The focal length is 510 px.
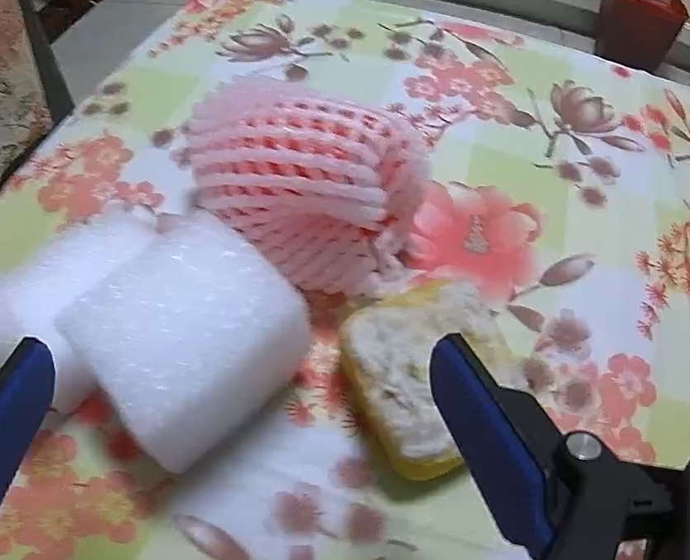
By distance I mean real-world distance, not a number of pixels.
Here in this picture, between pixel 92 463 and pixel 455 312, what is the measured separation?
0.487 feet

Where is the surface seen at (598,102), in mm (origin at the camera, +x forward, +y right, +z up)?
(289, 170, 106)

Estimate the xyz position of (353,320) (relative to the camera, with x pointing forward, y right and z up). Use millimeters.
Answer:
(179, 3, -14)

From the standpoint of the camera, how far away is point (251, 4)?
34.1 centimetres

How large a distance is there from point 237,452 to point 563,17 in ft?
5.399

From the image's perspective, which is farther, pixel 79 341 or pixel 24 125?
pixel 24 125

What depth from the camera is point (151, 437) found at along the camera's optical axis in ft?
0.431

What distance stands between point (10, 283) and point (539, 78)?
31.6 centimetres

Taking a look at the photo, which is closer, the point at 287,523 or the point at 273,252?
the point at 287,523

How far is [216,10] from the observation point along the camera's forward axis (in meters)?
0.337

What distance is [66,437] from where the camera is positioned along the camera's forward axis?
17.7 centimetres

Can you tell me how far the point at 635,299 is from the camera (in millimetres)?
217

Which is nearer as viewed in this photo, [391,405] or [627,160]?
[391,405]

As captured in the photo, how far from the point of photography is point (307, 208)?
177 millimetres

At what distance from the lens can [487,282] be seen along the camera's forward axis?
0.221m

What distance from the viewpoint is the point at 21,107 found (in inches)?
19.21

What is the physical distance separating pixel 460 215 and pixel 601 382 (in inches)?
4.06
